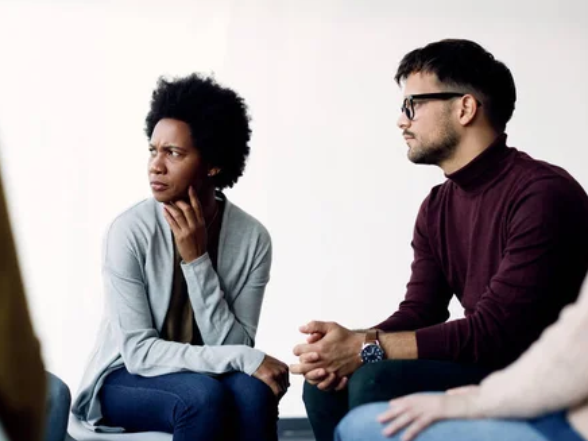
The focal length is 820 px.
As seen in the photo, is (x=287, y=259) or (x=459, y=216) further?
(x=287, y=259)

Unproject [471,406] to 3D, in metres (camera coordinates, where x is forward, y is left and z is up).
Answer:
(1.10, -0.24, -0.25)

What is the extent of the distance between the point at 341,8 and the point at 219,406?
2.54 meters

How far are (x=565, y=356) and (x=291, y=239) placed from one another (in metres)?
2.94

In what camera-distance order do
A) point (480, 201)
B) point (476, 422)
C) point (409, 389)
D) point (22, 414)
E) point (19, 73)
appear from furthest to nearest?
point (19, 73)
point (480, 201)
point (409, 389)
point (476, 422)
point (22, 414)

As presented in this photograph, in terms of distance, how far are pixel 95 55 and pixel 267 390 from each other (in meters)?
2.35

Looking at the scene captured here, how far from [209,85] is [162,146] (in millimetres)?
281

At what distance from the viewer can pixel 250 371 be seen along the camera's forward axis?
203 centimetres

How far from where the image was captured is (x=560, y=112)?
4137mm

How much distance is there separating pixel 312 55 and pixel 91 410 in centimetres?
237

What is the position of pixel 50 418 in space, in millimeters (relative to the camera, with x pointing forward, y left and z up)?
(1790, 530, -431)

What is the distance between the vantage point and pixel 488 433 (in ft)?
3.52

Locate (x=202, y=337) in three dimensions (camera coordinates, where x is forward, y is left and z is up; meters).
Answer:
(2.16, 0.24, -0.31)

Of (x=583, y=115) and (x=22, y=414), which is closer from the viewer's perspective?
(x=22, y=414)

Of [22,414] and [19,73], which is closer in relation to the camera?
[22,414]

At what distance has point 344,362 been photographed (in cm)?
190

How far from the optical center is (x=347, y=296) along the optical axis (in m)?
3.96

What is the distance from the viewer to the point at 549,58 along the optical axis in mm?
4153

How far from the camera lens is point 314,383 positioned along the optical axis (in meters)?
1.94

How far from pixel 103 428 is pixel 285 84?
2.26 meters

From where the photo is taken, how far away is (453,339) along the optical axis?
1807 mm

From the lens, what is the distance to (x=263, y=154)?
388 cm

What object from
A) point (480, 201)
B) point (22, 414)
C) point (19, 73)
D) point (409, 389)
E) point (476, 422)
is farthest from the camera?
point (19, 73)
